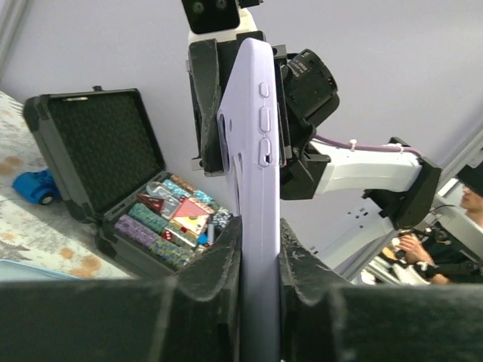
For alignment with the light blue case seen at (5, 271), is a rightward move of the end effector required?
a) No
b) Yes

a

Say whether the lilac case seen at (247, 113) is less than 21 millimeters from the pincer tips.
a) No
b) Yes

a

Estimate depth: the light blue case seen at (5, 271).
a) 422 millimeters
b) 142 millimeters
c) 727 millimeters
d) 244 millimeters

a

